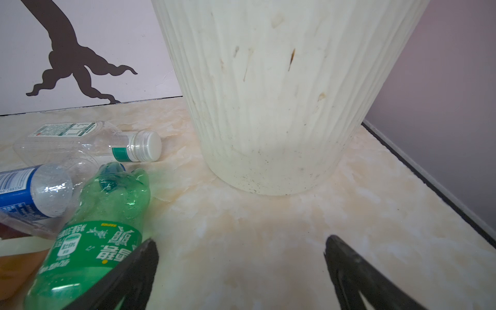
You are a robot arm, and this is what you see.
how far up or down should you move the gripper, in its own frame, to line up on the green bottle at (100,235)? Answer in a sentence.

The TCP, moving up or down in the gripper's frame to center on the green bottle at (100,235), needs to go 1.2 inches down.

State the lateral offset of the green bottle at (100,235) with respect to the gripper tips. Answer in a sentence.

Measured left/right from the fingertips, the green bottle at (100,235) sits 4.2 inches to the left.

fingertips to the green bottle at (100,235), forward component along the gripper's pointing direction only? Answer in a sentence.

Projected onto the approach axis, the distance from the fingertips to the green bottle at (100,235) comes to 1.3 inches.

